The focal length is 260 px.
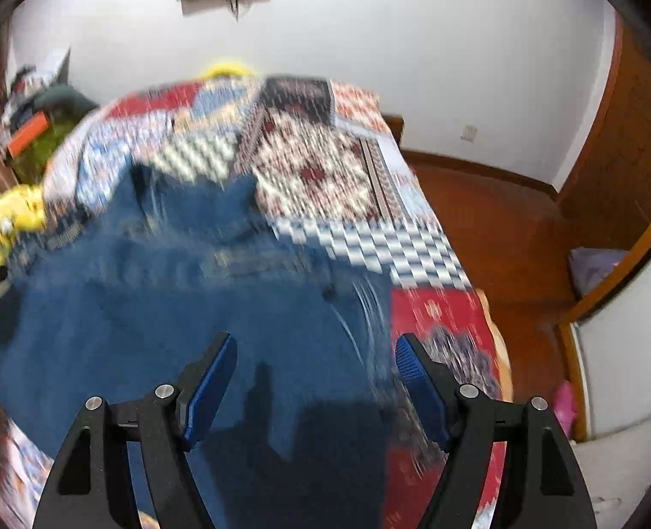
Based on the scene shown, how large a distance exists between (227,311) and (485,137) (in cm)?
159.3

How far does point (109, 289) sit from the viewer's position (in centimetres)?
16.9

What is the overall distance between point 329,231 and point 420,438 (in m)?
0.224

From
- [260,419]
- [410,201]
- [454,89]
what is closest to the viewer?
[260,419]

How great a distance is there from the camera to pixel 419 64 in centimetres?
91.1

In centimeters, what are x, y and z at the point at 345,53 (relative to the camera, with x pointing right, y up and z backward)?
(10.2, 94.2, -90.3)

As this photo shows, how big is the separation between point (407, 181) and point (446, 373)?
1.165ft

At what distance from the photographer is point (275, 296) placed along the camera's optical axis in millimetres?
179

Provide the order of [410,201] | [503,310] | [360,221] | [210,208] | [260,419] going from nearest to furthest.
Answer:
[260,419] → [210,208] → [360,221] → [410,201] → [503,310]

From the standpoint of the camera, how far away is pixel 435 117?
3.733 ft

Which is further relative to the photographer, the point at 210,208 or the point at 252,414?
the point at 210,208

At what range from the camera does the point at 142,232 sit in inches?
7.90

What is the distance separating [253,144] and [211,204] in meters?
0.147

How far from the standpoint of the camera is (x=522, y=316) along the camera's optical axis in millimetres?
799

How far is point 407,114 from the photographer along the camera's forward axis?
114.4 cm

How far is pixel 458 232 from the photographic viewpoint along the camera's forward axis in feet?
3.421

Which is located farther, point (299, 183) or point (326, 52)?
point (326, 52)

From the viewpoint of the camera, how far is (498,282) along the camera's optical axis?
891 millimetres

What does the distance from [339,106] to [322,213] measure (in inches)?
11.50

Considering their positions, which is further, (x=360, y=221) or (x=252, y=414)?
(x=360, y=221)

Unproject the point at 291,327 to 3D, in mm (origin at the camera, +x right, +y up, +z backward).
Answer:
(-22, -40, -165)

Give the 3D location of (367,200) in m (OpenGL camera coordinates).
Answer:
(0.055, 0.083, -0.337)

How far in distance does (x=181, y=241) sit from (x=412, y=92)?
128.6 centimetres
